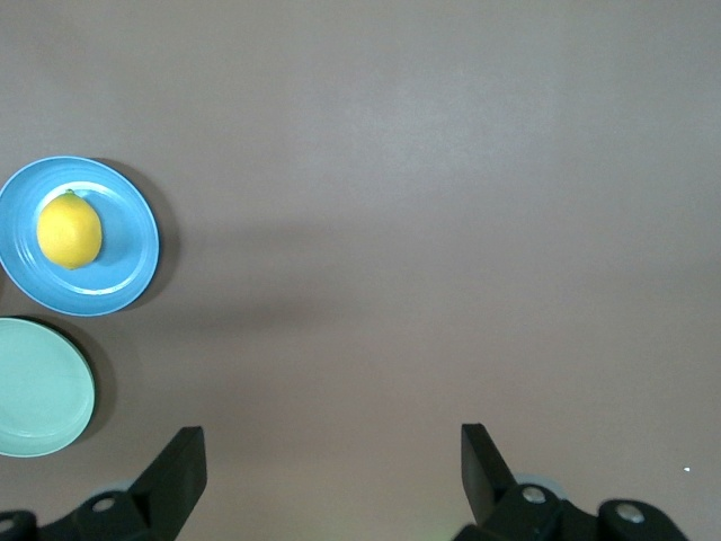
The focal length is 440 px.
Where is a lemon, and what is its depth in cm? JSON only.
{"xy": [69, 224], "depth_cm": 48.8}
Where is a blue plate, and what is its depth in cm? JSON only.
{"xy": [104, 286], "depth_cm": 56.2}
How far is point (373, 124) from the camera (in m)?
0.53
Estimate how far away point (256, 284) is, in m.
0.57
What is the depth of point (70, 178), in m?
0.53
